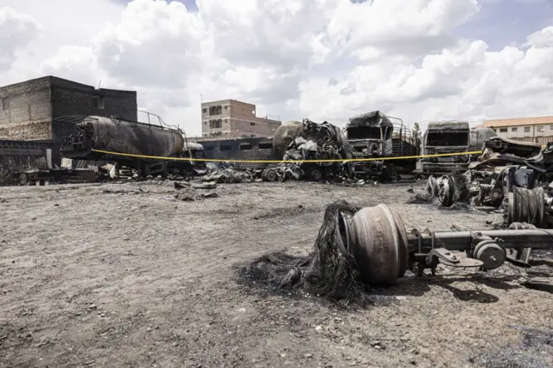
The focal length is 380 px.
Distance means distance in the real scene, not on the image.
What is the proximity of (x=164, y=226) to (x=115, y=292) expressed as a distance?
3515mm

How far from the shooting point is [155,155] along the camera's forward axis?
19078 millimetres

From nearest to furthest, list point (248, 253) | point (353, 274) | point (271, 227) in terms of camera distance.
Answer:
point (353, 274), point (248, 253), point (271, 227)

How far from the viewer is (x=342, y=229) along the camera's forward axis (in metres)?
3.72

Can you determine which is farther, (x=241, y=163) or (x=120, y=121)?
(x=241, y=163)

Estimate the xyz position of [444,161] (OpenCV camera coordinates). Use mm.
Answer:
(6628, -869, 14969)

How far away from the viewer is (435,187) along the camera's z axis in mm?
10234

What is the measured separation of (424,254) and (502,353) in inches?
49.3

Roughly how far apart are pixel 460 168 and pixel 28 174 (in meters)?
18.2

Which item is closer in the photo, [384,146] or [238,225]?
[238,225]

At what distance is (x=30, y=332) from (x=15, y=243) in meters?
3.64

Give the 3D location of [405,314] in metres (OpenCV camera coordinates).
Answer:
(1.02, 1.03, 2.99)

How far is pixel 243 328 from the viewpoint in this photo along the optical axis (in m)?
2.77

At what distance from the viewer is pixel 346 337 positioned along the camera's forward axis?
262 centimetres

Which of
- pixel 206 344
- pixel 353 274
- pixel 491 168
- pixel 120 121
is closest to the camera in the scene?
pixel 206 344

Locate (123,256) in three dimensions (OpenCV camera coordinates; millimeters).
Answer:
(-2011, 946, 4977)

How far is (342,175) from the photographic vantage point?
61.3ft

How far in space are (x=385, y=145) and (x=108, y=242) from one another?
15.6 metres

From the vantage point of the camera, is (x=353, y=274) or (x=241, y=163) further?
(x=241, y=163)

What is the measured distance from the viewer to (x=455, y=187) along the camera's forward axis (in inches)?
362

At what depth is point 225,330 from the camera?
2748 mm

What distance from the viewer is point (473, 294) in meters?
3.41

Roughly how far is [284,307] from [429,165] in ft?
43.6
